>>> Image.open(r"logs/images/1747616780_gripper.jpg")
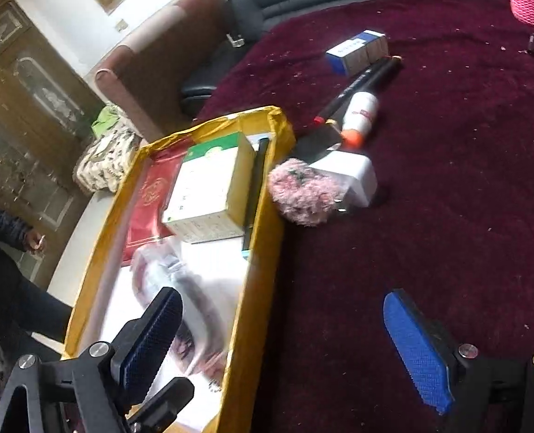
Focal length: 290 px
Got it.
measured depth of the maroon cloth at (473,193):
18 centimetres
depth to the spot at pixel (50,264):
228 centimetres
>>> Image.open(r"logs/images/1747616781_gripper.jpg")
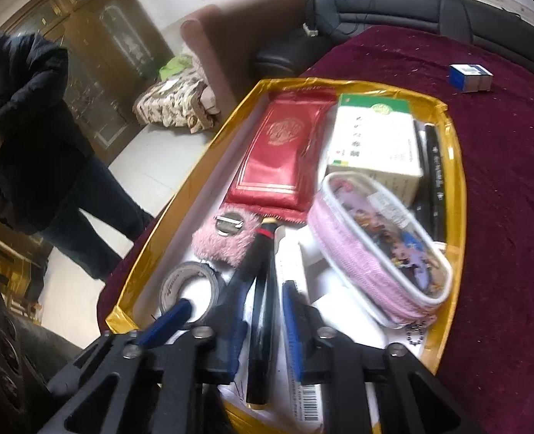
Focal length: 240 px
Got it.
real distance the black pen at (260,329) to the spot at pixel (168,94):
206 centimetres
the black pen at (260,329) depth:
13 centimetres
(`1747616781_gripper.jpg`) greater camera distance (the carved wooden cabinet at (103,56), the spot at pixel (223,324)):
the carved wooden cabinet at (103,56)
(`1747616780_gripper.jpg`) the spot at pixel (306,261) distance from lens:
22 centimetres
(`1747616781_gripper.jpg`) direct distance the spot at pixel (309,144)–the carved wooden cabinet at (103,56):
309 centimetres
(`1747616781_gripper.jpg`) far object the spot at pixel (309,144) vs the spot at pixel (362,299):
the spot at pixel (309,144)
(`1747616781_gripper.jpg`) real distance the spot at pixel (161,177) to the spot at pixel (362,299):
190 centimetres
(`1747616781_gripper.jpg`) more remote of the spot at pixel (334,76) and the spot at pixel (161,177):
the spot at pixel (161,177)
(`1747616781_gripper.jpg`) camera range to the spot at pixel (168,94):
167 centimetres
